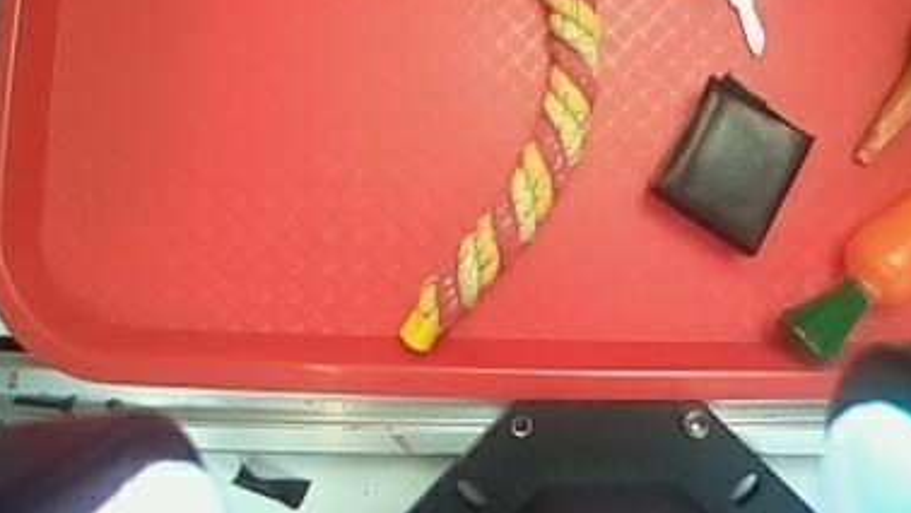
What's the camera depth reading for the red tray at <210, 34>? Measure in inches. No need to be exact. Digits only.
12
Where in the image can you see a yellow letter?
not in the image
